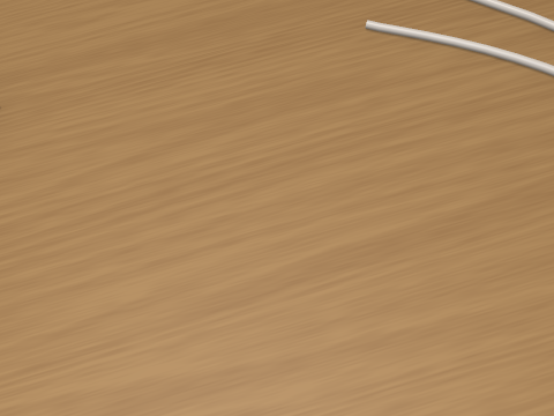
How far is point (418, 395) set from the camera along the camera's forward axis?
0.24 m

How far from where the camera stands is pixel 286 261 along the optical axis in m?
0.28

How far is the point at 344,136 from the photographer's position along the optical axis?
31.6 centimetres

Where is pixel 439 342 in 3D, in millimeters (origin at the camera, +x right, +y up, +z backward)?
(80, -66, -248)

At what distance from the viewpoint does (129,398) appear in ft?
0.80

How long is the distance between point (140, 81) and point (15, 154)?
9.4cm

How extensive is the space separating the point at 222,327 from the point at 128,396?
2.22 inches

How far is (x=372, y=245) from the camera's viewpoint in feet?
0.91

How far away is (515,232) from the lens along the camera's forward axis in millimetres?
275

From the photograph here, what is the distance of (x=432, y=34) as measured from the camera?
348 millimetres

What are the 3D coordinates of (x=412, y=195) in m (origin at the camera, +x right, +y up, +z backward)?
(0.077, 0.007, -0.292)

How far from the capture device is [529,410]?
22.9 centimetres

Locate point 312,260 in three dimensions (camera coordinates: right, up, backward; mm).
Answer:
(19, -29, -275)

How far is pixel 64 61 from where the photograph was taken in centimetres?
36.8

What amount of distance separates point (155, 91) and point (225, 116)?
54 millimetres
